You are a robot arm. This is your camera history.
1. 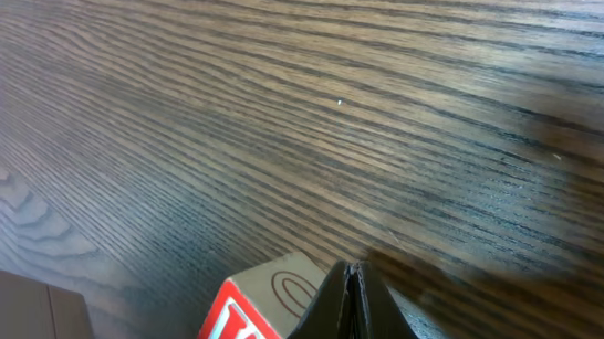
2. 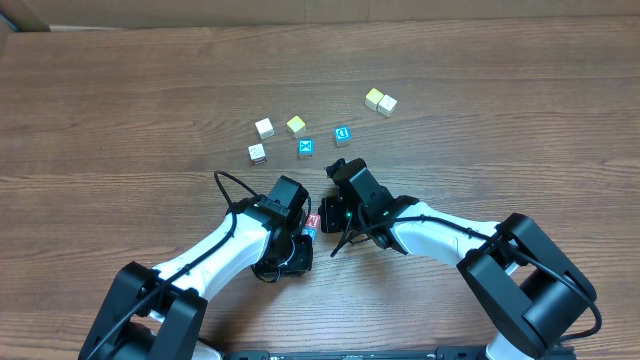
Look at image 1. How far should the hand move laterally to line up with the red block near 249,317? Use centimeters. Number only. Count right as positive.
-2.5

